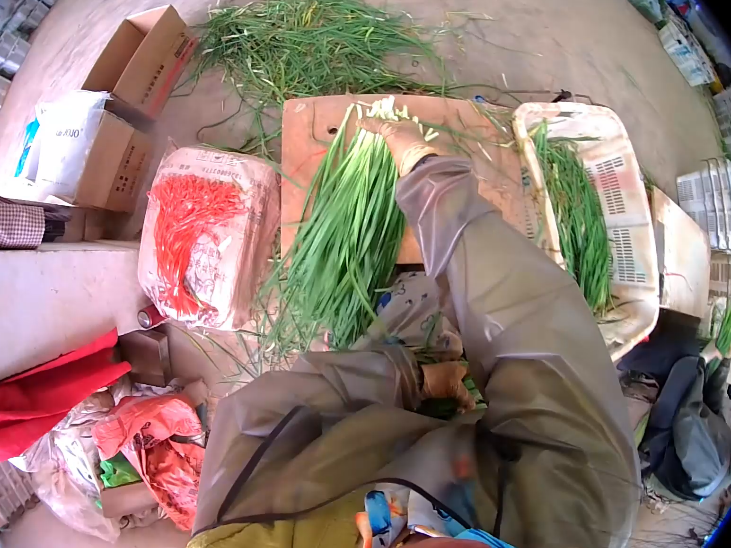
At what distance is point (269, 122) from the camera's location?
0.833 meters

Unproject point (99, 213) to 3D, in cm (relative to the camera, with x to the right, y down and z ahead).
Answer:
(-101.5, -24.3, 74.5)

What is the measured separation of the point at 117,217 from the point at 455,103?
1.191 meters

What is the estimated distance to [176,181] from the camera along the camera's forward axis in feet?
2.051

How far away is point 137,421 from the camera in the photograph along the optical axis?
1.908ft

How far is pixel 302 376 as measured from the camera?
372mm

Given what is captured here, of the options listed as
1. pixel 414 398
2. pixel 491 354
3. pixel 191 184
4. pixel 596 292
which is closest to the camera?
pixel 491 354

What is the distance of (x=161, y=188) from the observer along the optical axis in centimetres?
61.7

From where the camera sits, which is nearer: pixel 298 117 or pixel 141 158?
pixel 298 117

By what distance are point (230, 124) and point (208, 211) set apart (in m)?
0.419

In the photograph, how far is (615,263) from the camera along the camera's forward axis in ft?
2.356

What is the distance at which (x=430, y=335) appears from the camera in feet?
1.434

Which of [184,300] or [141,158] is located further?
[141,158]

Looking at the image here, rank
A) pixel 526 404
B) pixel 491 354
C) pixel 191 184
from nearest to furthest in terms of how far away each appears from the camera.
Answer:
1. pixel 526 404
2. pixel 491 354
3. pixel 191 184

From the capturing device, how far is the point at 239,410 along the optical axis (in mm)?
288

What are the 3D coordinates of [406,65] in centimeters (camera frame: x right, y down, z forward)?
(16.1, -73.9, 82.8)

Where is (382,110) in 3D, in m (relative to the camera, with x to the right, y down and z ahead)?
(0.027, -0.235, 0.370)

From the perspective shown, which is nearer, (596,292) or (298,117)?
(298,117)

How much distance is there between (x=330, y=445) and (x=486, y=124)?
65.1cm

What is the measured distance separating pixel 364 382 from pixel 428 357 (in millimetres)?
132

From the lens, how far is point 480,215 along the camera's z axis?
0.305 metres

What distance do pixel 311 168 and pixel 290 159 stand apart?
4.8cm

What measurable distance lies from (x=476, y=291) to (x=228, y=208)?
0.608 meters
